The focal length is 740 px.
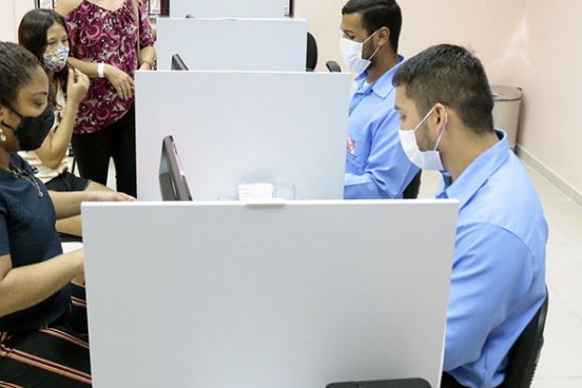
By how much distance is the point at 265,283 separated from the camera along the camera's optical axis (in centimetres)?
111

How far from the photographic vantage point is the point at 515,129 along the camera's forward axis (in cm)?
474

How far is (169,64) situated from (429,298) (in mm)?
1751

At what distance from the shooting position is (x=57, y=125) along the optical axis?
7.67ft

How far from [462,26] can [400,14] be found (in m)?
2.54

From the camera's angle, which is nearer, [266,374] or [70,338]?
[266,374]

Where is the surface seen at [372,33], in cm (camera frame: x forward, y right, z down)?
(238, 26, -51)

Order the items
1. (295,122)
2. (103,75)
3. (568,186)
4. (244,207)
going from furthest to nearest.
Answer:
(568,186) > (103,75) > (295,122) > (244,207)

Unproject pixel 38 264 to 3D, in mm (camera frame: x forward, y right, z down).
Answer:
(1451, -502, 140)

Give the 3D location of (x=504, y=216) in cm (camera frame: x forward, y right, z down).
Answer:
(133, 37, 4)

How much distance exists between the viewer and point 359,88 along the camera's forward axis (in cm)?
243

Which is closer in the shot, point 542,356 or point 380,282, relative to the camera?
point 380,282

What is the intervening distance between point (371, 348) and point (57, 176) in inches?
55.2

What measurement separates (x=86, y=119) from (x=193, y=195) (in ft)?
2.88

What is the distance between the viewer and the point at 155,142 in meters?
1.92

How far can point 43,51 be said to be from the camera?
2.34 m

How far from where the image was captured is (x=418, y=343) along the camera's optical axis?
1.19 meters

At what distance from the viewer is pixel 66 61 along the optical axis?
2445 mm

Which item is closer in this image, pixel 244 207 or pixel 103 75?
pixel 244 207

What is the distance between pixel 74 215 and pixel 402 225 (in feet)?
3.82

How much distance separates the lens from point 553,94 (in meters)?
4.39

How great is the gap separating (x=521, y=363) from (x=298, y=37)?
61.9 inches

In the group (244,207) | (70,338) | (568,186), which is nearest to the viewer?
(244,207)
